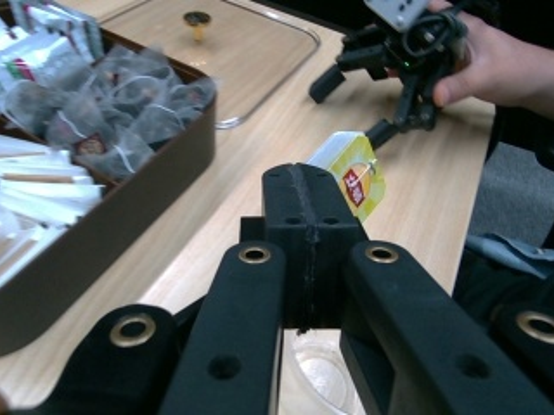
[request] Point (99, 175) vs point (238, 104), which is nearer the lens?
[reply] point (99, 175)
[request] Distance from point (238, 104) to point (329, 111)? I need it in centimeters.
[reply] 9.8 cm
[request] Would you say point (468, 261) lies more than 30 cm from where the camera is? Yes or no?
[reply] yes
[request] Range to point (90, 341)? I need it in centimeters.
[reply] 5.8 cm
